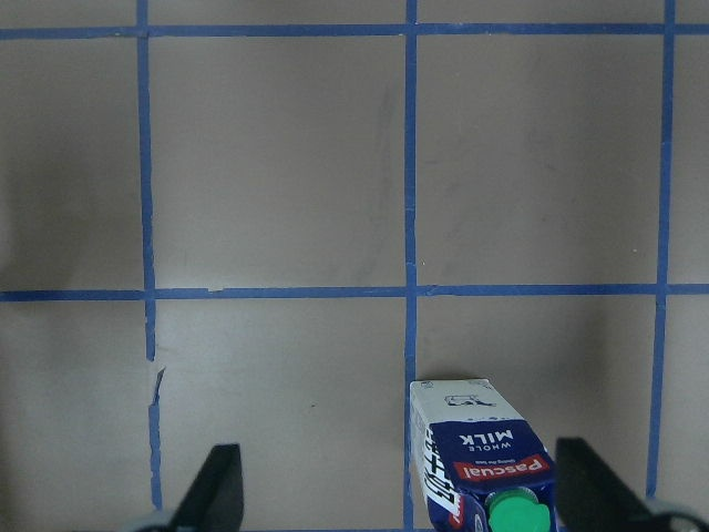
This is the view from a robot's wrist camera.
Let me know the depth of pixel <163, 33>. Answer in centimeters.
47
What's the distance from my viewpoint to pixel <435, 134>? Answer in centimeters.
48
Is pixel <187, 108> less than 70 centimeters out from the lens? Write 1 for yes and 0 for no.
1
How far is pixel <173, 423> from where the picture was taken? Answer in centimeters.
50
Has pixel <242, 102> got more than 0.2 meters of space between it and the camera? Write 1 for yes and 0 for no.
1
